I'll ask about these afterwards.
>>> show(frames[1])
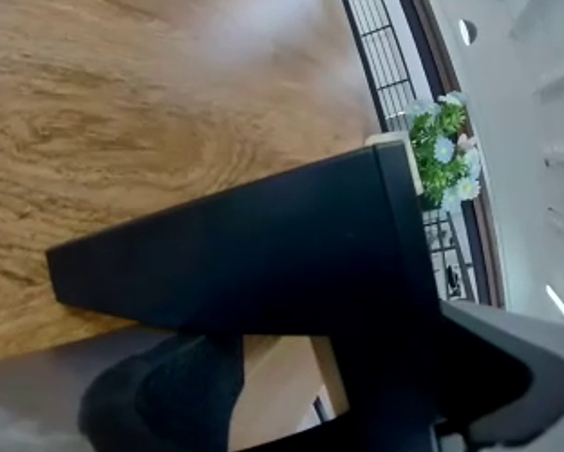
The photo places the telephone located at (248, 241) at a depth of 79mm.
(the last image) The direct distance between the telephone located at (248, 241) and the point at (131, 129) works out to 77mm.
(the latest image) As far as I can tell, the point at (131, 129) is 108mm from the camera.
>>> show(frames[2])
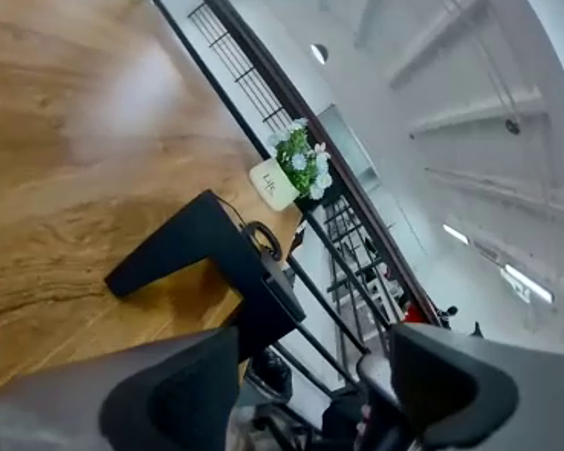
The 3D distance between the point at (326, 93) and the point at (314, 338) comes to 5436mm.
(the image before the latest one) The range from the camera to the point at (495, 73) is 3409mm.
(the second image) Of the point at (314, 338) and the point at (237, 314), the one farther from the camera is the point at (314, 338).
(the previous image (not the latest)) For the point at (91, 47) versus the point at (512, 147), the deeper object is the point at (512, 147).
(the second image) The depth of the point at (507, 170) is 2564mm.
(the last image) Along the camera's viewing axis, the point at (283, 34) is 4545mm out.
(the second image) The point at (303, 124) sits 490mm from the camera.
